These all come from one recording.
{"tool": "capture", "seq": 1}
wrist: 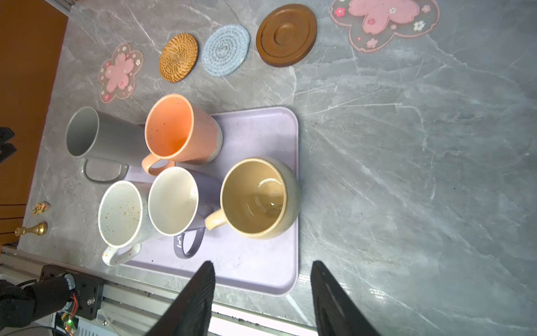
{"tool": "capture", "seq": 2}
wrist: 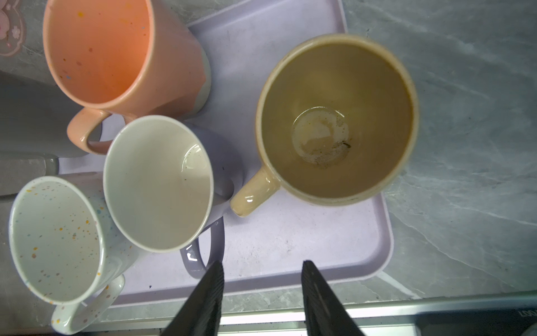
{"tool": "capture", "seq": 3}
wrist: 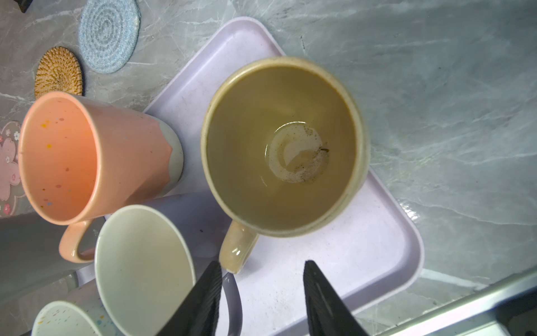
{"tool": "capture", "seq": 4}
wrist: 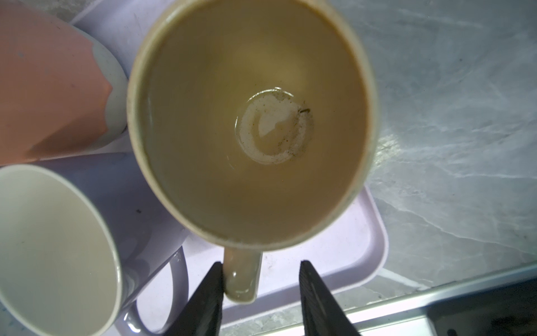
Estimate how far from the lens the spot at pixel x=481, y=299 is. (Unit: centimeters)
The z-distance from the camera to the spot at pixel x=481, y=299 is 14.3 centimetres.
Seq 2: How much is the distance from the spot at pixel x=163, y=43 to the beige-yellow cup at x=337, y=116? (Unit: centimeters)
The distance separating the spot at pixel x=163, y=43 and the beige-yellow cup at x=337, y=116 is roughly 14.9 centimetres.
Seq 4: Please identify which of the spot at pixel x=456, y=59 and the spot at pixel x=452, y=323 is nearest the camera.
Comparing the spot at pixel x=456, y=59 and the spot at pixel x=452, y=323, the smaller distance from the camera belongs to the spot at pixel x=456, y=59.
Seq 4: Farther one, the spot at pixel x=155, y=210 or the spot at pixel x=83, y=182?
When the spot at pixel x=155, y=210 and the spot at pixel x=83, y=182 are compared by camera distance, the farther is the spot at pixel x=155, y=210.
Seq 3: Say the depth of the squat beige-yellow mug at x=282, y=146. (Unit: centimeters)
Looking through the camera, the squat beige-yellow mug at x=282, y=146 is about 17.7 centimetres away.
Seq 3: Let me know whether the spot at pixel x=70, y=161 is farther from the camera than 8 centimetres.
Yes
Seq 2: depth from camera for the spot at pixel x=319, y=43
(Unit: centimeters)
The spot at pixel x=319, y=43 sits 10.1 centimetres from the camera.
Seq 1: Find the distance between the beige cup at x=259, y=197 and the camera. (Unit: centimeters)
The beige cup at x=259, y=197 sits 30.3 centimetres from the camera.
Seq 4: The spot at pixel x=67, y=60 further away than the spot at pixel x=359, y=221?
No
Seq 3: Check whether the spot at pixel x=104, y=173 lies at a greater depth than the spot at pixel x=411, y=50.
No
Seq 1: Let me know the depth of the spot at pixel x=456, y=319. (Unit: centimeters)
Relative to the camera, the spot at pixel x=456, y=319 sits at a depth of 21.7 centimetres.
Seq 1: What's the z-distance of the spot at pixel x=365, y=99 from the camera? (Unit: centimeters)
In camera coordinates, the spot at pixel x=365, y=99 has a depth of 28.5 centimetres.
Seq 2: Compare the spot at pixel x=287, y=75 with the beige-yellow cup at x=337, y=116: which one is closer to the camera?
Of the spot at pixel x=287, y=75 and the beige-yellow cup at x=337, y=116, the shallower in depth is the spot at pixel x=287, y=75.
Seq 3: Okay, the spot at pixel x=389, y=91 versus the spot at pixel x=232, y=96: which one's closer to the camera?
Of the spot at pixel x=389, y=91 and the spot at pixel x=232, y=96, the lower depth value goes to the spot at pixel x=232, y=96.
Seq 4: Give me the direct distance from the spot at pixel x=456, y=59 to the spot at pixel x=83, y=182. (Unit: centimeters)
Straight-line distance, the spot at pixel x=456, y=59 to the spot at pixel x=83, y=182: 22.7 centimetres.
